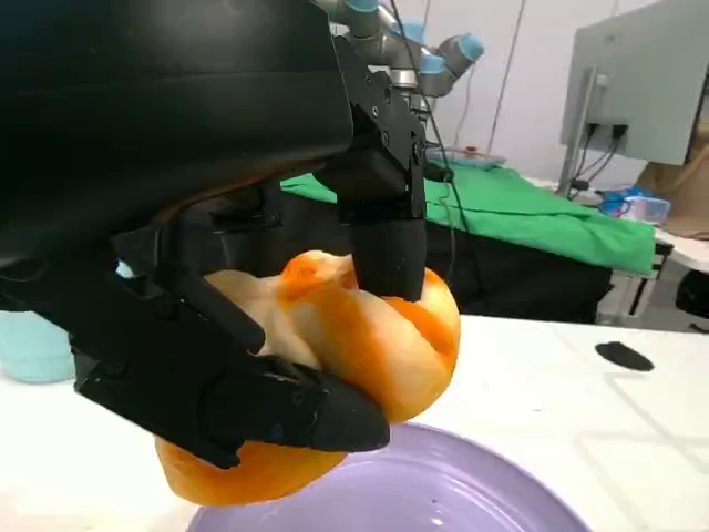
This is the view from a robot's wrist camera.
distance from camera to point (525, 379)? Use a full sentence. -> In this image, the depth of point (525, 379) is roughly 16.0 inches.
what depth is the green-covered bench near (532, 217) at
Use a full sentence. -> The z-distance from the camera to the green-covered bench near (532, 217) is 27.6 inches.
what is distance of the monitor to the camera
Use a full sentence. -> The monitor lies at roughly 39.7 inches from the camera.
